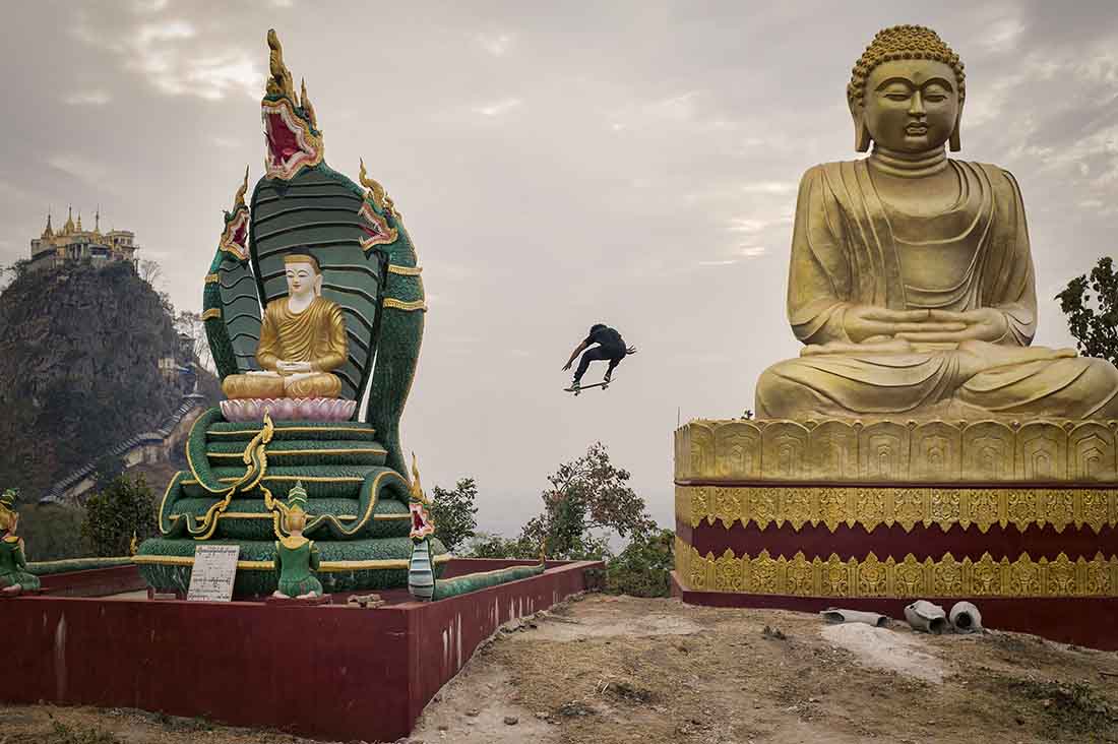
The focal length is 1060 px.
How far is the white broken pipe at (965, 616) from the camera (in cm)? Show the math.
Opposite edges: (948, 616), (981, 616)
True span ≈ 31.2 cm
Span in the image = 981 - 948 = 33 px
Distance from the camera = focal length * true span / span in the image = 1060 * 31.2 / 33 = 1002.2 cm
